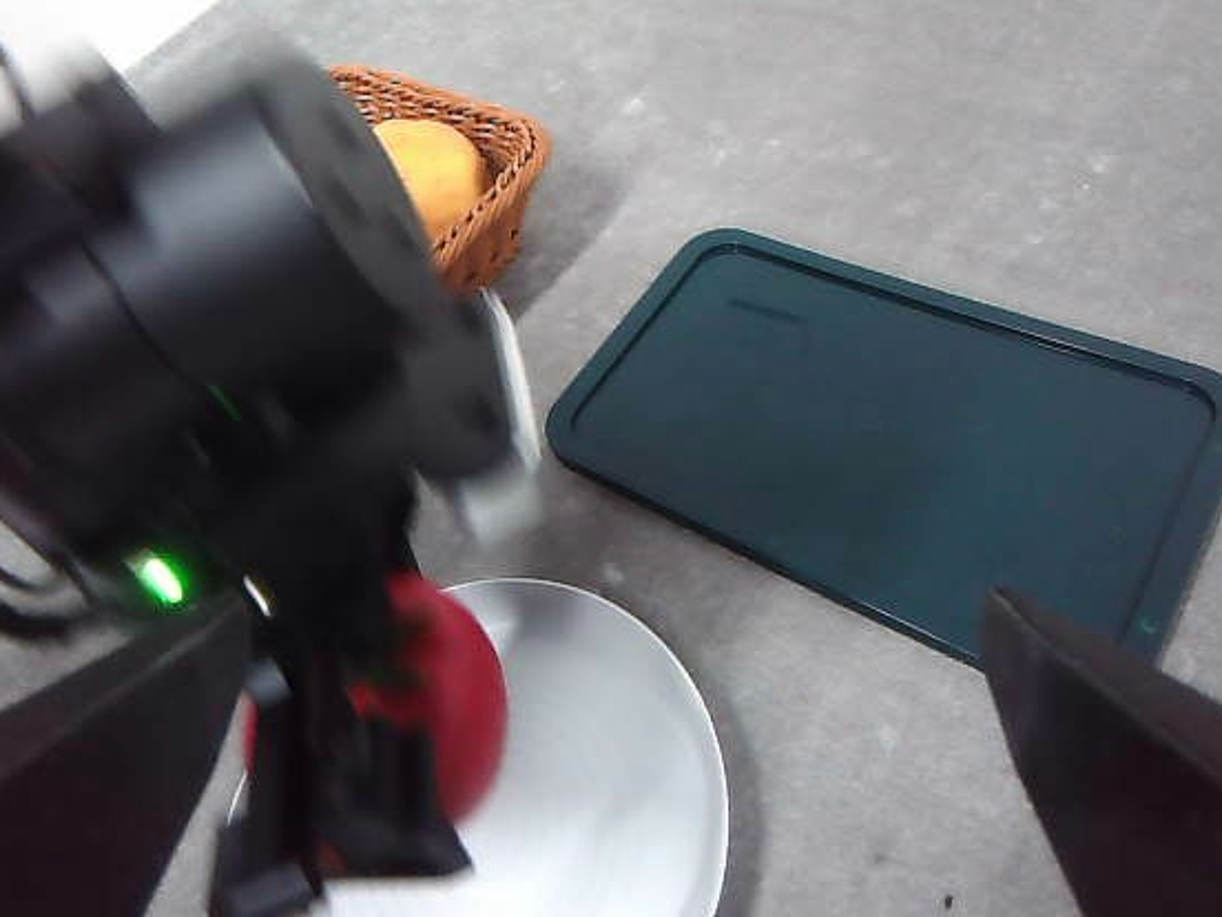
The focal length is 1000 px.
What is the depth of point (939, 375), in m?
0.442
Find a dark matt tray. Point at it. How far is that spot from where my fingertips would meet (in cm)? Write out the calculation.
Where the fingertips would meet: at (621, 622), depth ≈ 12.3 cm
Dark matt tray: at (893, 441), depth ≈ 42.6 cm
Ahead = object depth - fingertip depth = 42.6 - 12.3 = 30.3 cm
Right of the fingertips ≈ 11.9 cm
Down from the fingertips ≈ -0.4 cm
Distance = √(ahead² + right² + down²) = √(30.3² + 11.9² + (-0.4)²) = 32.6 cm
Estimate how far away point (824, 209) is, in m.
0.527
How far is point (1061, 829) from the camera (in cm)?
10.4
